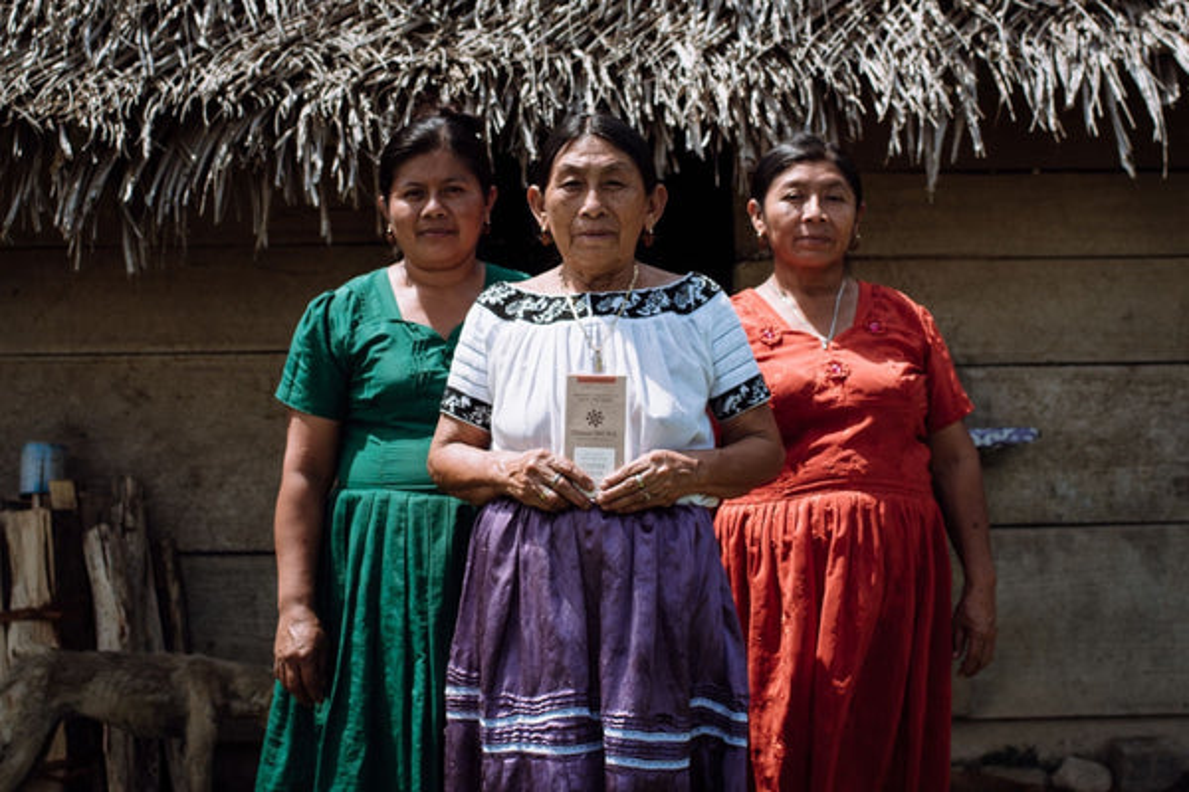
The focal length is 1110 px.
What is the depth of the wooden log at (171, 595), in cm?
332.8
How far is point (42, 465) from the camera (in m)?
3.281
